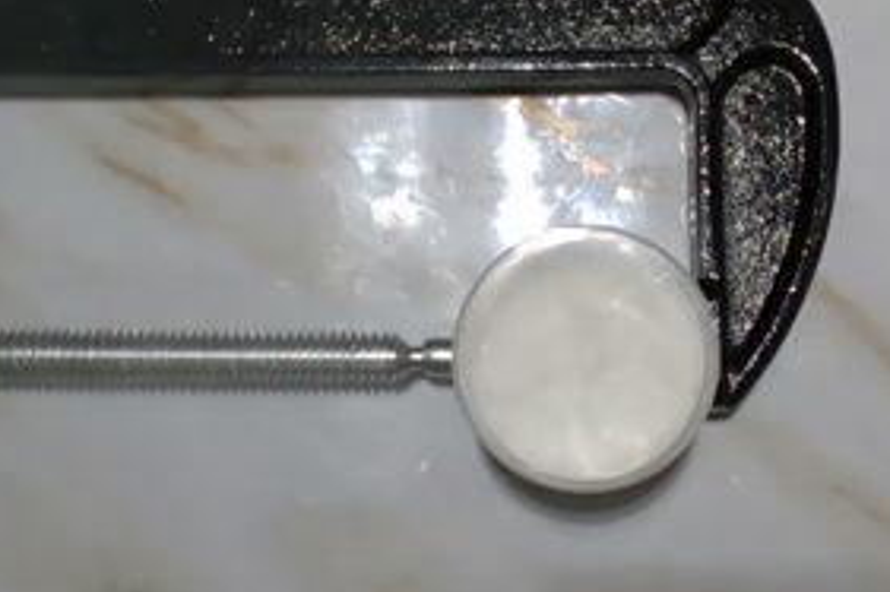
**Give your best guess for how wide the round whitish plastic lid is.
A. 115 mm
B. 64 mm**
B. 64 mm

